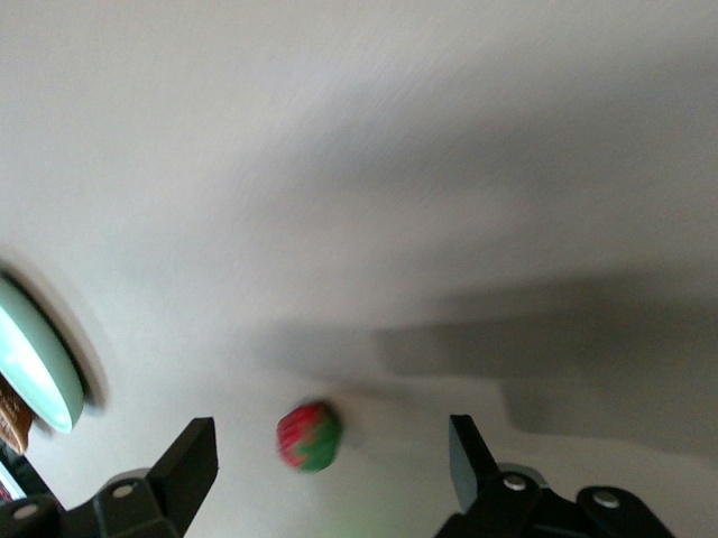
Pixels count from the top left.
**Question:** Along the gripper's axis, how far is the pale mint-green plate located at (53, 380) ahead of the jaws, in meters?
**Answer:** About 0.223 meters.

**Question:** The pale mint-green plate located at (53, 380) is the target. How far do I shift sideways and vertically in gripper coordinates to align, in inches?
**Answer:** 10.5 inches left; 2.6 inches down.

